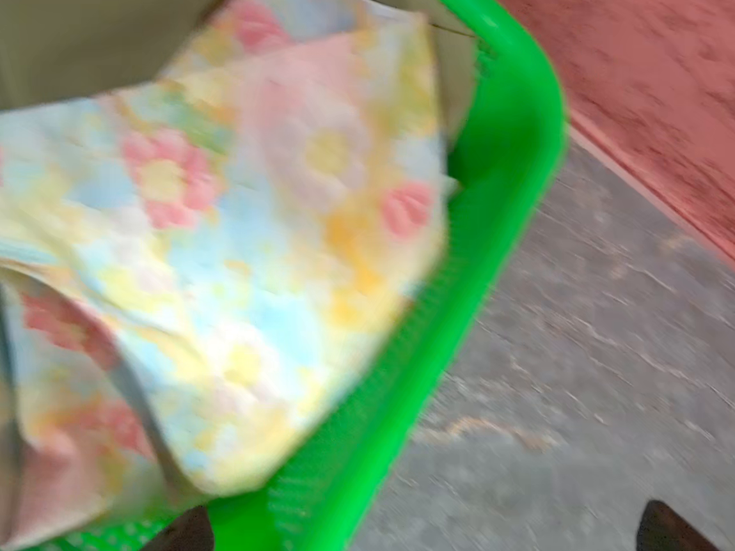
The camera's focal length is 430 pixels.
Q: In comparison to the green basket seen at (519, 121), how is the olive skirt seen at (34, 1) placed relative to the camera: closer or farther?
A: closer
Q: Would a person carrying the floral skirt seen at (213, 234) over to the green basket seen at (519, 121) have to move it toward the right or the left side of the photo?
A: right
Q: Tell me: left or right, which way does the olive skirt seen at (34, 1) have to move in this photo to be in line with the gripper?
A: right
Q: Can you tell me whether the gripper should move up or down in the image to get closer to the olive skirt seen at (34, 1)?
A: up
Q: can you tell me if the floral skirt seen at (213, 234) is down or up from the olive skirt seen at (34, 1) in the picture?
A: down
